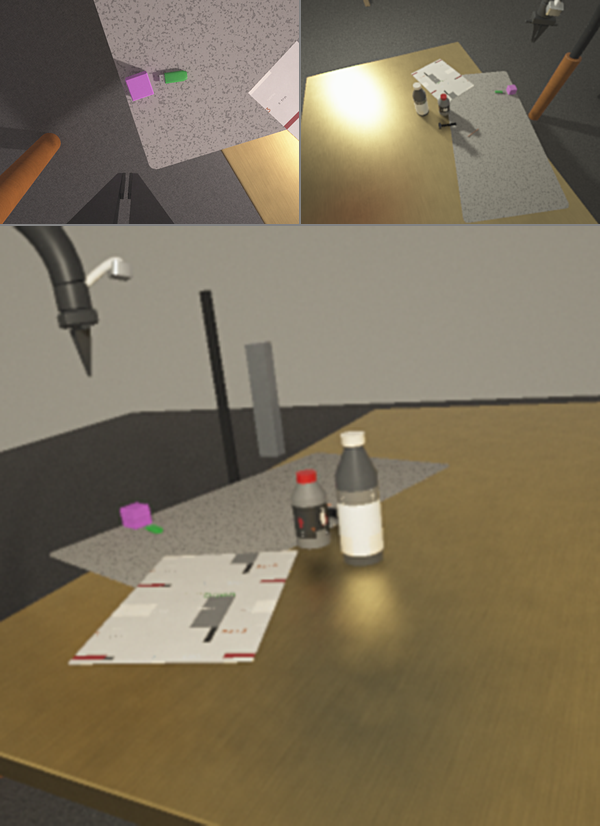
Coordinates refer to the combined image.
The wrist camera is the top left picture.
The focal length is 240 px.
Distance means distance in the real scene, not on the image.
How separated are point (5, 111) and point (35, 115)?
12.5 centimetres

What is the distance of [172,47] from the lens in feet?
1.31

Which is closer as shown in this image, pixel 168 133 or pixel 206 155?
pixel 168 133

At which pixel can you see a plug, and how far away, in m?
[173, 77], 0.404 m

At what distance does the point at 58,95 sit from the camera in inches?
39.82

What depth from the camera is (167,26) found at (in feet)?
1.29

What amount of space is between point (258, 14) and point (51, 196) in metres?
1.11

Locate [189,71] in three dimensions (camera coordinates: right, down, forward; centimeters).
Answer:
(6.7, -6.9, 41.2)

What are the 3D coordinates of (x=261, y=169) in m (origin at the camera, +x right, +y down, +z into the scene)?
(0.216, 0.110, 0.470)

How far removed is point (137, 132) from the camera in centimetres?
107.4

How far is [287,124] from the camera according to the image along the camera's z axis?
448 mm

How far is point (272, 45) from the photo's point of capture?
0.41m

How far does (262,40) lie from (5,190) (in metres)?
0.69

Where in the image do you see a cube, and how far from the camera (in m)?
(138, 86), 0.377 m

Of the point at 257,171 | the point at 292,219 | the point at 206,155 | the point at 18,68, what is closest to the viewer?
the point at 257,171

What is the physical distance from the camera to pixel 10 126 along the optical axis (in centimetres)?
103.2

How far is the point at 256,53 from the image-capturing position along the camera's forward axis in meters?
0.41

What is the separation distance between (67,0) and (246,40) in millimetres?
765

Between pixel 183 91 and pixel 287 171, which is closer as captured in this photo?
pixel 183 91
